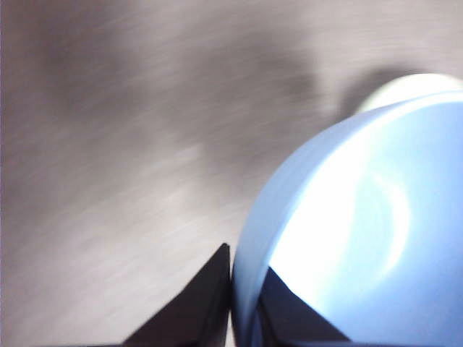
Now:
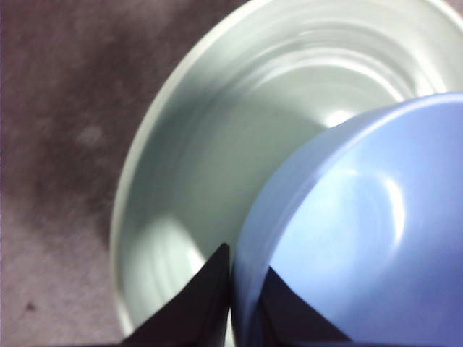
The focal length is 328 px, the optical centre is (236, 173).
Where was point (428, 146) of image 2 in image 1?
out of view
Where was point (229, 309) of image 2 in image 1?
on the gripper
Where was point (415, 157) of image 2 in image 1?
out of view
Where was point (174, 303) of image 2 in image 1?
on the gripper
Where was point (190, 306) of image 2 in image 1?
on the gripper
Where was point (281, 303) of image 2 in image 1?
on the gripper
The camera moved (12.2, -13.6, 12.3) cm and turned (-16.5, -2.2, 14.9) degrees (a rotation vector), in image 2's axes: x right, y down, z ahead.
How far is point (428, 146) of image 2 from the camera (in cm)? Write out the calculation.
In image 1: out of view, so can't triangulate
Depth by eye ≈ 14.1 cm
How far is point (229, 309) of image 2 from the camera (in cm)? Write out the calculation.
In image 1: it moves with the camera, so can't triangulate
Depth by eye ≈ 10.4 cm
